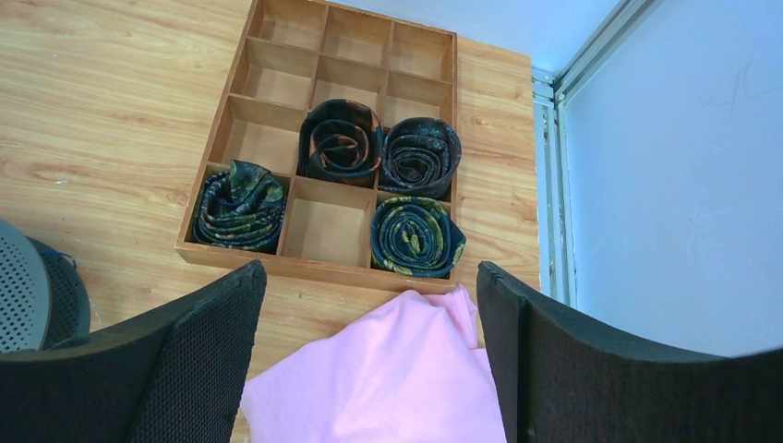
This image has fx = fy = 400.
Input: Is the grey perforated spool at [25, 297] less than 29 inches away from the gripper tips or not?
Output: yes
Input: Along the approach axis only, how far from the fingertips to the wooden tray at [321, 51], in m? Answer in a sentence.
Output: The approach depth from the fingertips to the wooden tray at [321, 51] is about 0.397 metres.
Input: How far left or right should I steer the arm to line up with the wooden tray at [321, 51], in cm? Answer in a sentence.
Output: Lining my fingers up with the wooden tray at [321, 51] takes a sideways move of 7.8 centimetres to the left.
